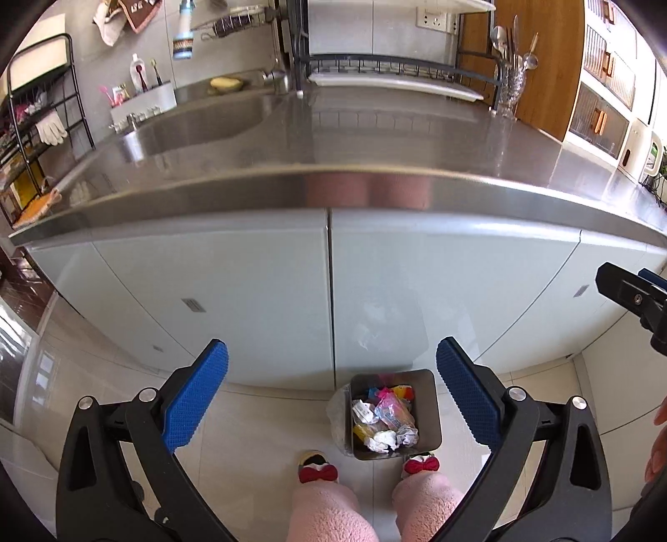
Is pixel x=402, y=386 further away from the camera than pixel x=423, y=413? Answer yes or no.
yes

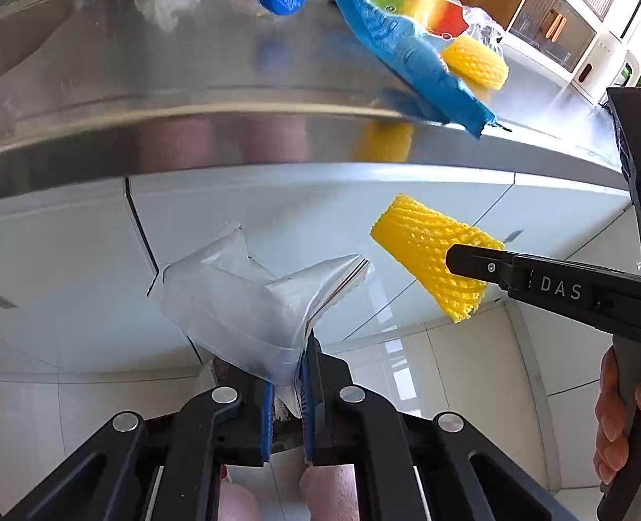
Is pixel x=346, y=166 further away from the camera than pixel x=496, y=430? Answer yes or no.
no

